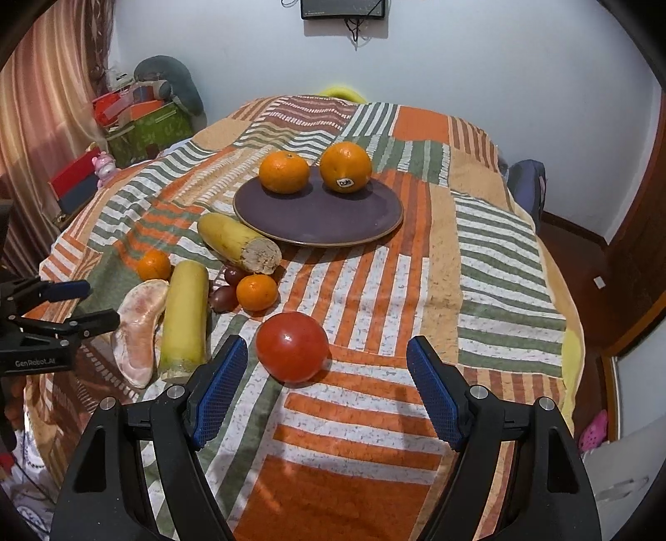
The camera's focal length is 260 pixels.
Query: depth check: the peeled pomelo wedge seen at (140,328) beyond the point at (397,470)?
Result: Yes
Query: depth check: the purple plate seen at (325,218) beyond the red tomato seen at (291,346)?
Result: Yes
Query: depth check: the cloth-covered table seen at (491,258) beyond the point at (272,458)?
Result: Yes
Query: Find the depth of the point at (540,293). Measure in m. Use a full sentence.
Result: The distance between the lens and the point at (540,293) is 0.210 m.
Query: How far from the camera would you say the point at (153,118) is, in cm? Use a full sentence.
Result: The distance between the lens and the point at (153,118) is 102.6 cm.
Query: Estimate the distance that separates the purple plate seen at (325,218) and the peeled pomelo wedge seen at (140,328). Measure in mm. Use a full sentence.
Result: The straight-line distance between the purple plate seen at (325,218) and the peeled pomelo wedge seen at (140,328) is 218 mm.
